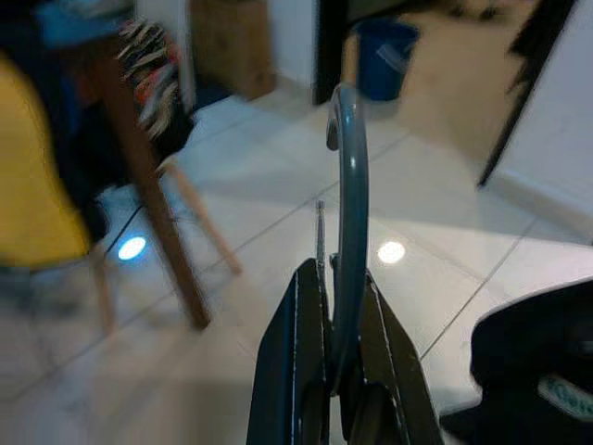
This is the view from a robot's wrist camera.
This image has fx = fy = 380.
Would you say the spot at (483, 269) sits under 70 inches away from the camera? yes
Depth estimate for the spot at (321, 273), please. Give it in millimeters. about 90 millimeters
